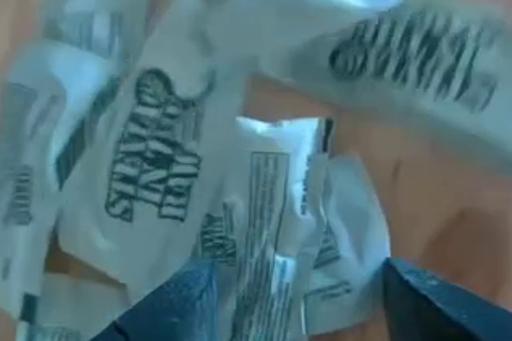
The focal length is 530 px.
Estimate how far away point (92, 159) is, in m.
0.115
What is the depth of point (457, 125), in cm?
10.6
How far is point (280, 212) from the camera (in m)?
0.109
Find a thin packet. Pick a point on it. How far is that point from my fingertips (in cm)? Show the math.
Where the fingertips would meet: pixel (306, 277), depth ~ 10.9 cm
Thin packet: pixel (343, 296), depth ~ 10.9 cm
Ahead = object depth - fingertip depth = 10.9 - 10.9 = 0.0 cm
Right of the fingertips ~ 0.8 cm
Down from the fingertips ~ 0.4 cm
Distance = sqrt(ahead**2 + right**2 + down**2) = sqrt(0.0**2 + 0.8**2 + 0.4**2) = 0.9 cm
